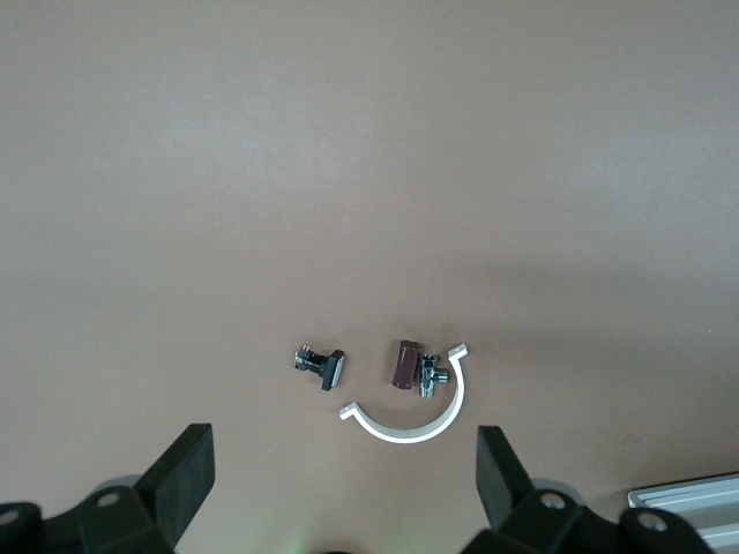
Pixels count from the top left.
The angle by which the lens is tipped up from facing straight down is 11°.
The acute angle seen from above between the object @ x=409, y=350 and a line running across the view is 77°.
